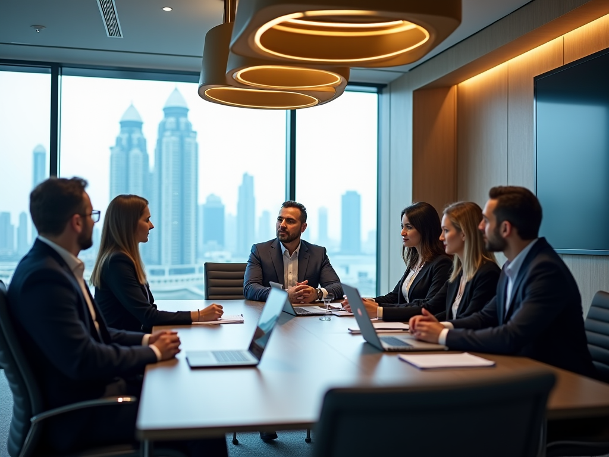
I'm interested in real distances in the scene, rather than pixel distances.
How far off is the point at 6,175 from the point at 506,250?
5.68m

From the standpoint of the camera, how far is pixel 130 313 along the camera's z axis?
3.34 meters

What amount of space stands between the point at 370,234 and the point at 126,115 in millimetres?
3231

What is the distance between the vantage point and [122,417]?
7.08 ft

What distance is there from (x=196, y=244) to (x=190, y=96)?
169 cm

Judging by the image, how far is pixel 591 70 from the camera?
15.6ft

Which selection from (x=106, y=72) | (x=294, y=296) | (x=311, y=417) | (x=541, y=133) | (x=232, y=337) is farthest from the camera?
(x=106, y=72)

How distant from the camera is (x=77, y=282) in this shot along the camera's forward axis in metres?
2.40

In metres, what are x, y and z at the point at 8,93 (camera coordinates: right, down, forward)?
(-3.21, -1.47, 6.64)

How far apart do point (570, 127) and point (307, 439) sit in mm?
3209

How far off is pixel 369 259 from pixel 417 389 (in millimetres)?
6572

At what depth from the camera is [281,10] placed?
6.75ft

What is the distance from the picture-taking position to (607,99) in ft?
15.1

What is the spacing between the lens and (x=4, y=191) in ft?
21.6

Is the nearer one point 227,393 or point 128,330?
point 227,393

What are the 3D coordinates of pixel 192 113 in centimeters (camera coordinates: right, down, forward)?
(-127, -131, 700)

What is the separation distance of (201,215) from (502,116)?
3461 mm

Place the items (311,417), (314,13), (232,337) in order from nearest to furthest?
(311,417) < (314,13) < (232,337)

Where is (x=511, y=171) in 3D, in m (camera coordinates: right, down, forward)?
(1.98, -0.55, 5.86)

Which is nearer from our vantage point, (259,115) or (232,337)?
(232,337)

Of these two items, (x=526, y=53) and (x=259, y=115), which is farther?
(x=259, y=115)

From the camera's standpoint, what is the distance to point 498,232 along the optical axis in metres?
2.72

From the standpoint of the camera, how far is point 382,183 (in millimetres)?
7609
